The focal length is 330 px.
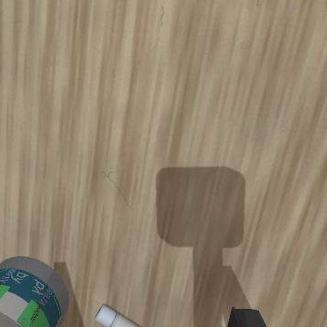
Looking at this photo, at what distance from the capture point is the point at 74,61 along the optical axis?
0.597 feet

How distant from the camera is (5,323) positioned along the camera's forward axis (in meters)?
0.17

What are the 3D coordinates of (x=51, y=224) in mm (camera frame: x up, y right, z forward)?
(-41, -75, 211)

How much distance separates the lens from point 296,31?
0.560 feet

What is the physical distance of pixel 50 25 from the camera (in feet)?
0.58

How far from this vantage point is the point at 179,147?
0.626ft

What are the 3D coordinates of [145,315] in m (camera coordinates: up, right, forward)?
(-0.104, -0.013, 0.224)

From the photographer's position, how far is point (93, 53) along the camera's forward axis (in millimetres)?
180

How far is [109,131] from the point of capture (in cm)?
19.1

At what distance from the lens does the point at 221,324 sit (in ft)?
0.72

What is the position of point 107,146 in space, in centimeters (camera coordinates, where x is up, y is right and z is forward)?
(1.1, -3.4, 19.4)

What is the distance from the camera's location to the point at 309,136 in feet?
0.60

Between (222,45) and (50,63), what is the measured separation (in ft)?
0.32
